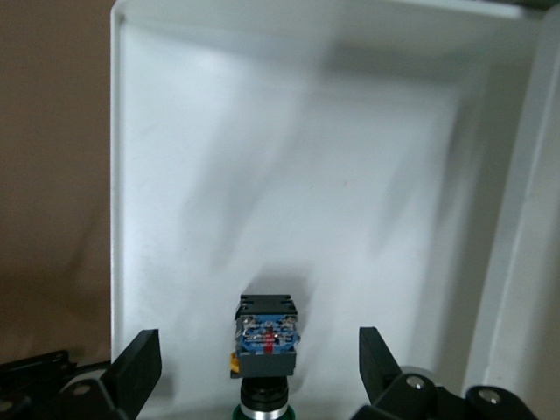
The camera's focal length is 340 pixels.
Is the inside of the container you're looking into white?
Yes, it's white.

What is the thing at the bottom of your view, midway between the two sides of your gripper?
It's a small electrical part that looks like a push-button switch, with a black and blue body and a silver ring.

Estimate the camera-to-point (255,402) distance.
About 202 millimeters.

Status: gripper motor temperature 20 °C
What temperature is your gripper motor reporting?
20 °C

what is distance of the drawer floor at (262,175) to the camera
About 212 millimeters.

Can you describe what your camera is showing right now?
I'm looking down into a white, mostly empty bin or tray, with a brown surface to its left. A small switch-like part with a black and blue body lies near the bottom of the view, between my black gripper fingers.

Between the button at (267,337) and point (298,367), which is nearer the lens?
The button at (267,337).

